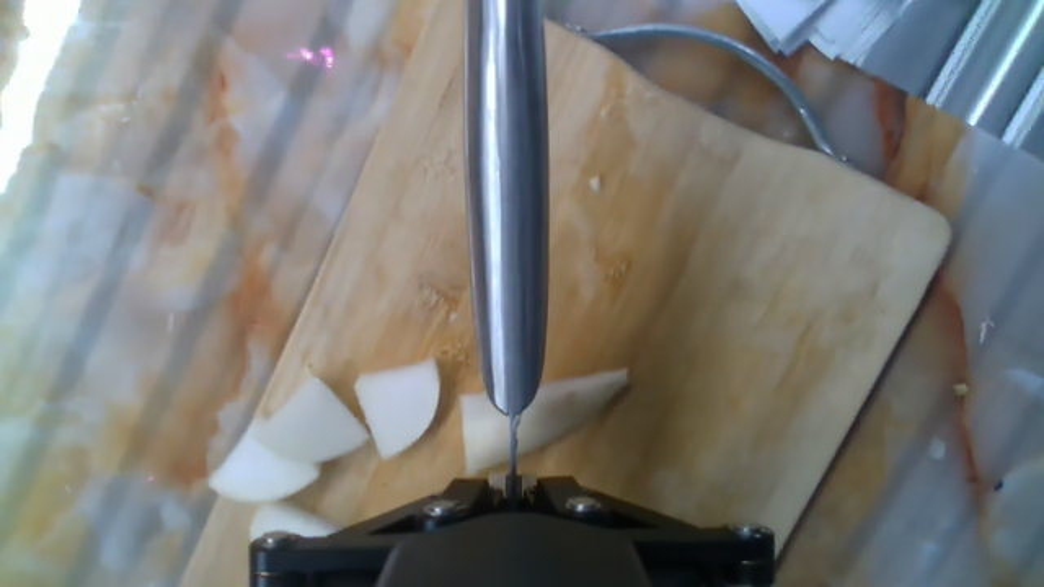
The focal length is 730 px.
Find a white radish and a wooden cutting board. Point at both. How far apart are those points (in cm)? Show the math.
White radish: pixel (397, 392), depth ≈ 30.7 cm
Wooden cutting board: pixel (744, 260), depth ≈ 31.1 cm
Difference in the image plane ≈ 15.6 cm
Depth difference = 31.1 − 30.7 = 0.4 cm
Straight-line distance = √(difference in the image plane² + depth difference²) = √(15.6² + 0.4²) = 15.6 cm
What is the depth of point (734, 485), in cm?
32.7
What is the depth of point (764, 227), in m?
0.309
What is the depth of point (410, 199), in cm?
30.2
